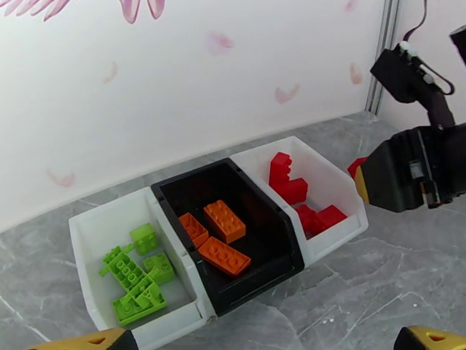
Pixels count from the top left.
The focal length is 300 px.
Within the frame, could more equal-width items be lined up side by side to the right of the green lego at (157, 262) than to its left?
Answer:
Yes
Would it be wrong to deny that the orange brick at (227, 225) is to the right of the green lego at (157, 262), from the camera's perspective?
Answer:
Yes
